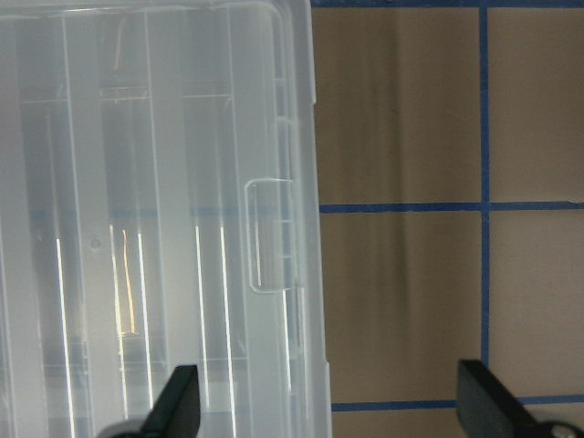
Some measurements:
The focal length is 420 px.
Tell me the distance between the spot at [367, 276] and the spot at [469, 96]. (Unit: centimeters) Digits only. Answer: 24.4
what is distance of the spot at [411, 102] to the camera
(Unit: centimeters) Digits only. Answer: 49.7
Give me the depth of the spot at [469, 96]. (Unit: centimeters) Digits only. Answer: 49.9
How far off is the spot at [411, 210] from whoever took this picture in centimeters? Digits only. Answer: 50.3
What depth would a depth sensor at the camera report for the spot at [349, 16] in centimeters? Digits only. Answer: 49.0
